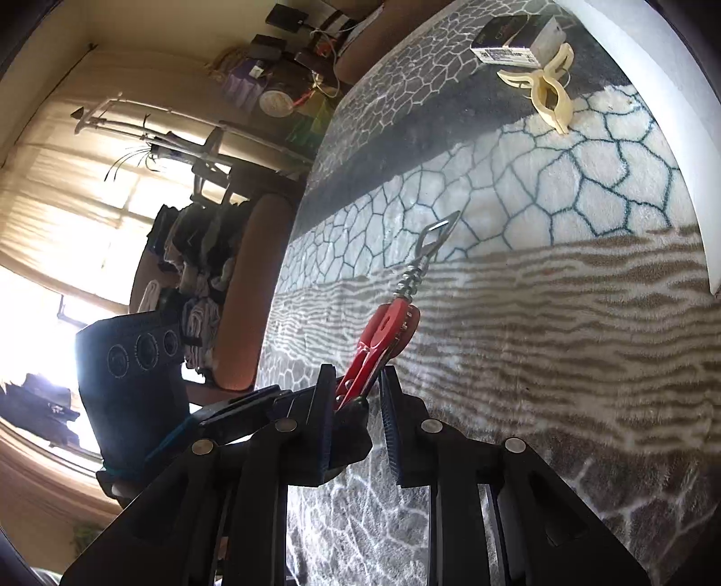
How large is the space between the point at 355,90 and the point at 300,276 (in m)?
0.410

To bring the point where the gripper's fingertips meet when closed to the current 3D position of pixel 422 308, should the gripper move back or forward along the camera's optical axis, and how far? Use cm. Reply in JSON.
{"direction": "forward", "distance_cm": 4.0}

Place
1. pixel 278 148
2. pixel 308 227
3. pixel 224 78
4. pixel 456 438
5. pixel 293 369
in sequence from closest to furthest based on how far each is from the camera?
1. pixel 456 438
2. pixel 293 369
3. pixel 308 227
4. pixel 278 148
5. pixel 224 78

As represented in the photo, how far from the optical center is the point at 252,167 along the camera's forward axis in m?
0.894

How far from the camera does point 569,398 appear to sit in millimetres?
80

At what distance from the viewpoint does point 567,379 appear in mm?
84

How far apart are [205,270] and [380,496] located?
105.6cm

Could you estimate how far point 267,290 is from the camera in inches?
35.31

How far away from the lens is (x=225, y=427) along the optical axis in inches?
5.68

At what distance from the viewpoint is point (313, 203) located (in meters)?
0.427

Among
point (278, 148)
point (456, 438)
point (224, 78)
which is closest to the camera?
point (456, 438)

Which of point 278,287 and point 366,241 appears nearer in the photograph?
point 366,241

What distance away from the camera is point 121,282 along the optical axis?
1.175 metres

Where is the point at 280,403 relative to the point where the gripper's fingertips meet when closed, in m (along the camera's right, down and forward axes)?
(-0.044, 0.024, 0.021)

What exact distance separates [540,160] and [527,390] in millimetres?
120

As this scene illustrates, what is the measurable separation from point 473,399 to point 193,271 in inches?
45.26

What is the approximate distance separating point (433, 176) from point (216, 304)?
922mm

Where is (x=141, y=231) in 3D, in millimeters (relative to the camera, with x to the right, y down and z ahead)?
(-1257, -399, 1253)

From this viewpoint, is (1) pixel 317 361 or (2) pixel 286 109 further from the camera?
(2) pixel 286 109

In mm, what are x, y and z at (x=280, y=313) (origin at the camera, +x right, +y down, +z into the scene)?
(-109, 21, 404)

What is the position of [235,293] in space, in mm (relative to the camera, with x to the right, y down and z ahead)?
(-388, -20, 853)

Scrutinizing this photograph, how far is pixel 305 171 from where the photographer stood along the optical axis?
1245 millimetres

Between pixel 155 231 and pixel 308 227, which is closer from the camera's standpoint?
pixel 308 227

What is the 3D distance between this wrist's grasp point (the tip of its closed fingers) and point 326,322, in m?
0.146

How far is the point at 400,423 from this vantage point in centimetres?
8.0

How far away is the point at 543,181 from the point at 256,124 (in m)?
2.033

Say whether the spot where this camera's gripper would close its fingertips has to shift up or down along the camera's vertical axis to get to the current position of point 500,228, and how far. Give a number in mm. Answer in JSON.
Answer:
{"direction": "up", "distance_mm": 75}
